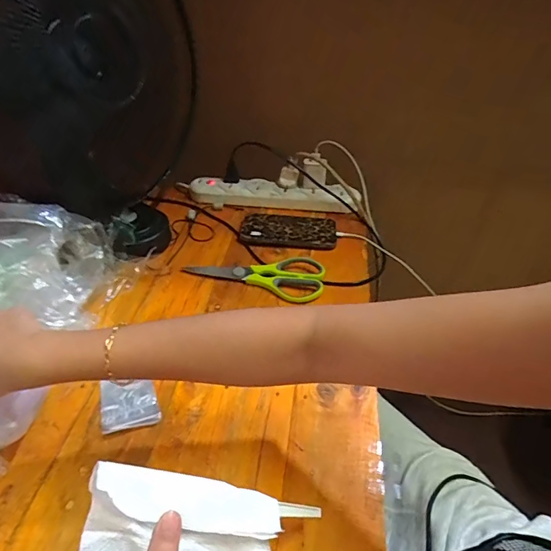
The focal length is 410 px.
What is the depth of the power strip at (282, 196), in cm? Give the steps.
Edges: (188, 191), (350, 197)
True span parallel to the image plane ≈ 28.7 cm
Apparent span = sqrt((350 - 188)^2 + (197 - 191)^2) = 162 px
Distance = focal length * true span / apparent span = 410 * 28.7 / 162 = 72.6 cm
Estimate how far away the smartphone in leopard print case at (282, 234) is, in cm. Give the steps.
Edges: (239, 227), (337, 236)
True span parallel to the image plane ≈ 15.9 cm
Apparent span = sqrt((337 - 239)^2 + (236 - 227)^2) = 98 px
Distance = focal length * true span / apparent span = 410 * 15.9 / 98 = 66.5 cm
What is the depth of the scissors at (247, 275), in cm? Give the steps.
Edges: (183, 270), (324, 270)
True span parallel to the image plane ≈ 20.3 cm
Apparent span = 324 - 183 = 141 px
Distance = focal length * true span / apparent span = 410 * 20.3 / 141 = 59.0 cm
